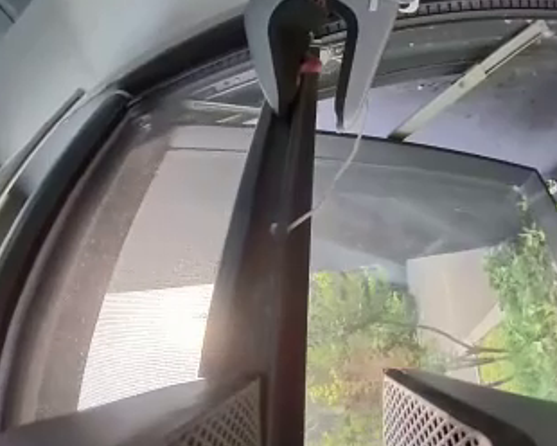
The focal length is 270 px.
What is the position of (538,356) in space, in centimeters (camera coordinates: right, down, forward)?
(38.3, 20.3, 26.5)

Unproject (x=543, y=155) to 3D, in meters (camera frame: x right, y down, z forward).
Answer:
(0.620, -0.176, 0.454)

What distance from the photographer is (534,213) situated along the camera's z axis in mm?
411

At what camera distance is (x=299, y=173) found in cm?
16.2

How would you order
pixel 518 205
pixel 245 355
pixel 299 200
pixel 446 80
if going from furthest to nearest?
pixel 518 205 > pixel 446 80 > pixel 299 200 > pixel 245 355

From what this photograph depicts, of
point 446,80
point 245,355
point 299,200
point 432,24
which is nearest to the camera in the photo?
point 245,355

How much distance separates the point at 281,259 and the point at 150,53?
1.624 feet

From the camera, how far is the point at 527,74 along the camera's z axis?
316 millimetres

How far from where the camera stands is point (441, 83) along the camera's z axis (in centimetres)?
37.3

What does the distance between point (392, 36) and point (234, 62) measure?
0.225 meters

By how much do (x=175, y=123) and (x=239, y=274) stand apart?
16.51 inches

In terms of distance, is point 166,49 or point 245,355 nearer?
point 245,355

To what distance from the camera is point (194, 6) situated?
0.366 meters

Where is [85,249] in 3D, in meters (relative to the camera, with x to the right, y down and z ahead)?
(-0.240, 0.029, 0.312)

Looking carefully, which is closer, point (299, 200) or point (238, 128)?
point (299, 200)

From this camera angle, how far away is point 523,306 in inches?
12.42

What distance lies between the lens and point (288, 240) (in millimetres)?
141

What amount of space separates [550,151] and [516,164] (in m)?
0.155

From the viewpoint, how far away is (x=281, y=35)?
0.186 meters

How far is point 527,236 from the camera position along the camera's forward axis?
0.392 m

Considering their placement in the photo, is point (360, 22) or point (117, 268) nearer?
point (360, 22)

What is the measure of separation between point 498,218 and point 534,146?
23.1 cm
